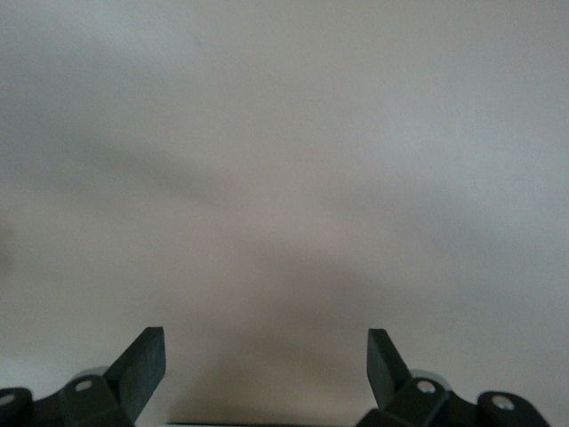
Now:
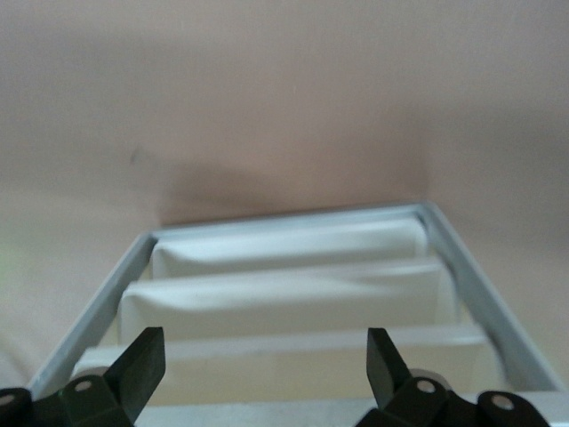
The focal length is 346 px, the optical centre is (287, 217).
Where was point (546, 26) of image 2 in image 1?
[441, 348]
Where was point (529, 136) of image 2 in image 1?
hidden
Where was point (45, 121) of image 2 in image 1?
[110, 345]
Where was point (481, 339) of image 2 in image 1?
out of view
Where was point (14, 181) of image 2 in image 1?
[62, 377]
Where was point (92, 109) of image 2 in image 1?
hidden
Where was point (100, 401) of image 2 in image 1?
on the gripper
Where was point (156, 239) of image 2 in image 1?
out of view
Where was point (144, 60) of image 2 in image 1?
[199, 324]
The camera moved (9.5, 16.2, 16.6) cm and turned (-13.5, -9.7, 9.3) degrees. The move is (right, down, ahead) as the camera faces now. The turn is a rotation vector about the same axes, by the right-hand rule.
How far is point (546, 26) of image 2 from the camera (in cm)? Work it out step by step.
Match in image 1: (441, 348)
Lens distortion: small
With the camera's turn undone = (441, 348) rotated by (13.5, 9.7, -9.3) degrees = (521, 237)
Shift in y = 237 - 26 = 211 px
Pixels from centre = 237 - 217 = 20 px
Depth = (focal length × move down - pixels from centre × move ahead) / shift = (346 × 16.2 - 20 × 16.6) / 211 = (5605.2 - 332) / 211 = 5273.2 / 211 = 25.0 cm
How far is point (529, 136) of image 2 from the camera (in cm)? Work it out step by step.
Match in image 1: hidden, so can't triangulate
Depth by eye ≈ 28.6 cm
